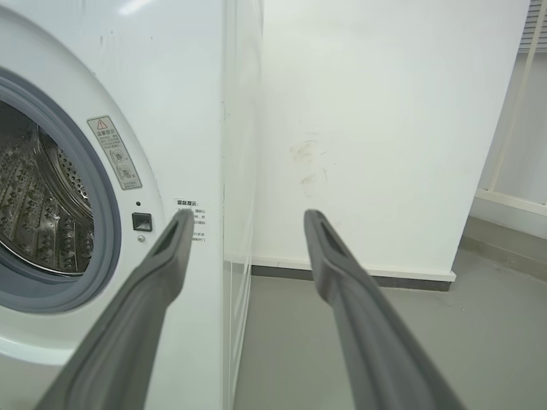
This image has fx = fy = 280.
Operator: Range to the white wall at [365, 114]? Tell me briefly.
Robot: Close to 849 mm.
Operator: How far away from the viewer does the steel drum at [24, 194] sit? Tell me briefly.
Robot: 614 mm from the camera.
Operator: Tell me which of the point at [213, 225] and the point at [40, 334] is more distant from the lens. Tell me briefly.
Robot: The point at [40, 334] is farther.
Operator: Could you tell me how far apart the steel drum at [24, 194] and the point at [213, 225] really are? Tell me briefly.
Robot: Roughly 637 mm in a straight line.
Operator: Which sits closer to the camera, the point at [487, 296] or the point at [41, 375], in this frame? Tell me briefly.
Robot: It's the point at [41, 375].
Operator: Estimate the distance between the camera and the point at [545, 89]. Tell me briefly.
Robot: I'd estimate 1170 mm.
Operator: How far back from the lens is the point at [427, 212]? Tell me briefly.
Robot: 935 mm, roughly.
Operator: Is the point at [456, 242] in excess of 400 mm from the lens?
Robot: yes
